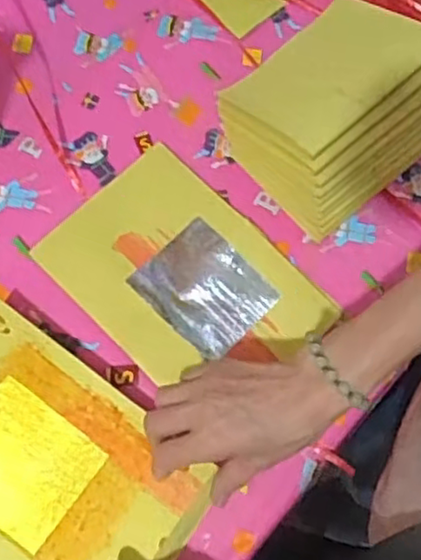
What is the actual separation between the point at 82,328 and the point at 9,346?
0.07 m

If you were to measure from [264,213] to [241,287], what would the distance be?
3.06 inches

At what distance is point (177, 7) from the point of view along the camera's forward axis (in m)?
0.68

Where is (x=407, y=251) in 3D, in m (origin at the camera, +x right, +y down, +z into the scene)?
(0.179, -0.026, 0.619)

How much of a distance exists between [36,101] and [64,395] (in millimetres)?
288

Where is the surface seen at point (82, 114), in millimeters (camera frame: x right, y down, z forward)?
(-123, -160, 648)

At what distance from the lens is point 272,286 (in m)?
0.59

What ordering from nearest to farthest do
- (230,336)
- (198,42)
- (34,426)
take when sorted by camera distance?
1. (34,426)
2. (230,336)
3. (198,42)

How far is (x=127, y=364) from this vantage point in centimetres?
57.5

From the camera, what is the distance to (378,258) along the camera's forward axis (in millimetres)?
617

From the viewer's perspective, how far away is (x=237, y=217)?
60.7 cm

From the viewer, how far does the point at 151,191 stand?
2.026 ft

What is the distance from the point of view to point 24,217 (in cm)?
61.1

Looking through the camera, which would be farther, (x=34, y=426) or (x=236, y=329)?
(x=236, y=329)

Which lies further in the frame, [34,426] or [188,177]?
[188,177]

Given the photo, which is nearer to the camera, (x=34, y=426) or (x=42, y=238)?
(x=34, y=426)

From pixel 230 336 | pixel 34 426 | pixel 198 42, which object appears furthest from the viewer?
pixel 198 42

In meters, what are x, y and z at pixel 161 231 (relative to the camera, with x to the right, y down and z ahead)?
(-0.044, -0.044, 0.607)

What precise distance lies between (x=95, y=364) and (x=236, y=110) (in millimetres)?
245

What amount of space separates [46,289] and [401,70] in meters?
0.35

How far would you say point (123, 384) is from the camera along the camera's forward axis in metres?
0.57

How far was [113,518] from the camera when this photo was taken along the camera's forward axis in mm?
509

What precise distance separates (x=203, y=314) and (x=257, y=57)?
269 mm
